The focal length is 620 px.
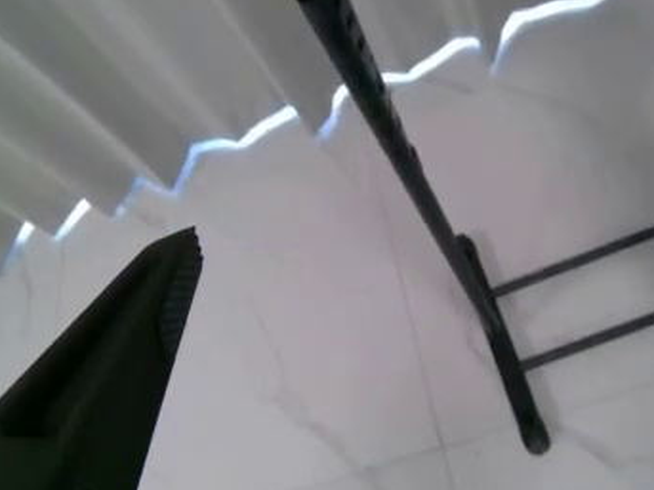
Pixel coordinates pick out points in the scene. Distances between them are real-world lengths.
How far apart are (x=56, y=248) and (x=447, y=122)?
0.990 m

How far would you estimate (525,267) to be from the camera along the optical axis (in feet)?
3.516

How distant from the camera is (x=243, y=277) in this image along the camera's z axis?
1.314 metres

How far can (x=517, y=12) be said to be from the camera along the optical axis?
1306 mm

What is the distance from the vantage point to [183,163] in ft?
4.992

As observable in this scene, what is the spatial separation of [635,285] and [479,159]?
15.62 inches

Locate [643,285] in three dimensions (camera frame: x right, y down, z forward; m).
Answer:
(0.523, 0.066, 0.974)

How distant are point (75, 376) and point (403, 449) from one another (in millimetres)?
924

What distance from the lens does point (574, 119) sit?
1.177 metres

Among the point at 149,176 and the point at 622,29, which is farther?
the point at 149,176

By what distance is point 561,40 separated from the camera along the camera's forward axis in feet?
4.201

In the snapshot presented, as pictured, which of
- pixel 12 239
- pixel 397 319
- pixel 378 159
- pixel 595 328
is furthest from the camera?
pixel 12 239

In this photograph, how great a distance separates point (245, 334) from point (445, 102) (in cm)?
64.5

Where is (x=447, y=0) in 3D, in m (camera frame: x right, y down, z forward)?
(0.249, -0.498, 1.259)

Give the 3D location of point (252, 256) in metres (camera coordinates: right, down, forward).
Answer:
(-0.151, 0.025, 1.332)

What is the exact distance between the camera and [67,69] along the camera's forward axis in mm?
1230

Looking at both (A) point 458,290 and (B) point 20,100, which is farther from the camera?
(B) point 20,100

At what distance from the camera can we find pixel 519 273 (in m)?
1.070

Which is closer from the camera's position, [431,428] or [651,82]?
[431,428]

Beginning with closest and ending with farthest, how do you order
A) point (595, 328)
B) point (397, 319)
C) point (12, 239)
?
point (595, 328) < point (397, 319) < point (12, 239)

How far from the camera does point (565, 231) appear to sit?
1074 mm

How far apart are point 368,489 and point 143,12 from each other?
3.090ft

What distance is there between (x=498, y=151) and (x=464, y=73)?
233 mm
